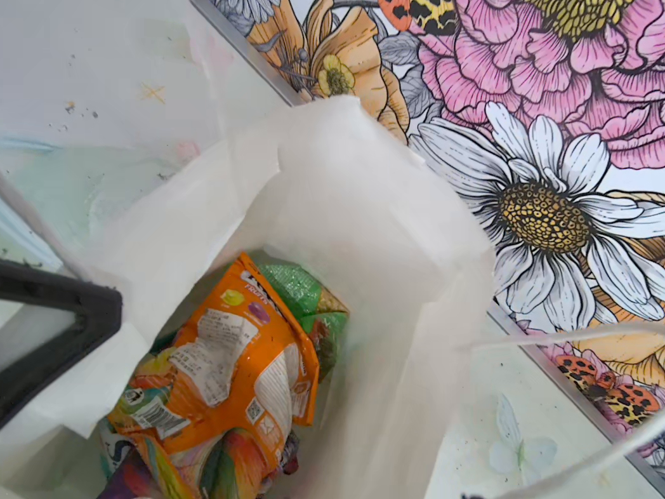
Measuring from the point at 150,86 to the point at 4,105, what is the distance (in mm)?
125

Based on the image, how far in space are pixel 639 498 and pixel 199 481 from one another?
0.60m

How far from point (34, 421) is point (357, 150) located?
17.6cm

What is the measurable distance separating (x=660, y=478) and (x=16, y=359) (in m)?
0.80

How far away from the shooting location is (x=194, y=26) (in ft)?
1.74

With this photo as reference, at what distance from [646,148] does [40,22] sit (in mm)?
591

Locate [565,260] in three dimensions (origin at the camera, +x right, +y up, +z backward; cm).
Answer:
(27.7, -1.4, -47.8)

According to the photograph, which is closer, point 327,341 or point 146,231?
point 146,231

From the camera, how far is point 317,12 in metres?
0.51

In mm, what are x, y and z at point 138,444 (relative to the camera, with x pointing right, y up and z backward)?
(-117, -112, -268)

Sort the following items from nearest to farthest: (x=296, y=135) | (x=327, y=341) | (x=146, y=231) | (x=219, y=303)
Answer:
(x=146, y=231) → (x=296, y=135) → (x=219, y=303) → (x=327, y=341)

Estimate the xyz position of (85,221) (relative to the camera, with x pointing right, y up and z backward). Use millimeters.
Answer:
(-216, 21, -406)

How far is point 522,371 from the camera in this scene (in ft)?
1.75

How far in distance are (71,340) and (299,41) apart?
475mm

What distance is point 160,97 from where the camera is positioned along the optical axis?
486 millimetres

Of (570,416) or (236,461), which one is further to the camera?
(570,416)

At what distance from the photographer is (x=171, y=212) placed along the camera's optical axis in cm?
19.0

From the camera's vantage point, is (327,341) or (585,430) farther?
(585,430)

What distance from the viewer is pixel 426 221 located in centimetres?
24.0

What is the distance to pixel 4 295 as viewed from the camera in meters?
0.13

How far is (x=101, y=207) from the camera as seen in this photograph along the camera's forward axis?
1.369 feet

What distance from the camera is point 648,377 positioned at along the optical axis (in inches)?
19.59

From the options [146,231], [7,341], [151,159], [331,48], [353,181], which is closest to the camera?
[7,341]
